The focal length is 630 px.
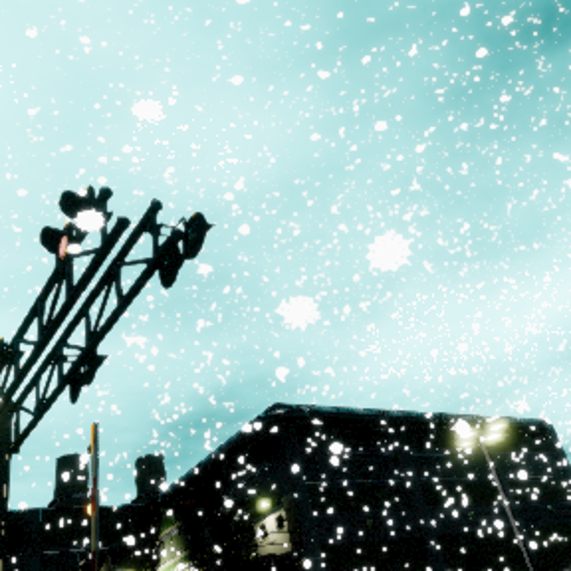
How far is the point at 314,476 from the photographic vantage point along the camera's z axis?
1309 inches

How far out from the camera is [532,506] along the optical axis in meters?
41.6

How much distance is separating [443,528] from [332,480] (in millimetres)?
7546

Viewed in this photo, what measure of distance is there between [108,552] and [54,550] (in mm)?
3380

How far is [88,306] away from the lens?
37.0ft

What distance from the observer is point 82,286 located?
915 cm

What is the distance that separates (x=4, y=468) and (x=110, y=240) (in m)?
7.89

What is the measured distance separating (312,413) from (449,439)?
12272mm

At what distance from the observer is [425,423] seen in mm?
37540

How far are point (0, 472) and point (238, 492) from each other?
2439cm

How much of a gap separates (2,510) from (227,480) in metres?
24.6

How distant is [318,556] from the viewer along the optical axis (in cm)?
3050

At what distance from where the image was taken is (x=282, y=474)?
32467 millimetres

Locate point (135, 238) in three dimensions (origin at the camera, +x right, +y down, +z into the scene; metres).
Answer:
(-2.35, -0.72, 9.95)

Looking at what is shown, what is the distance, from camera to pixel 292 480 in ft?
105

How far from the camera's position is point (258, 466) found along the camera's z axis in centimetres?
3461

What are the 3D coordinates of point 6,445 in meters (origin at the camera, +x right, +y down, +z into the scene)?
(-5.82, 3.33, 13.61)

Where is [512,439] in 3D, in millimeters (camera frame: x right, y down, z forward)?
(15615, 10575, 44376)
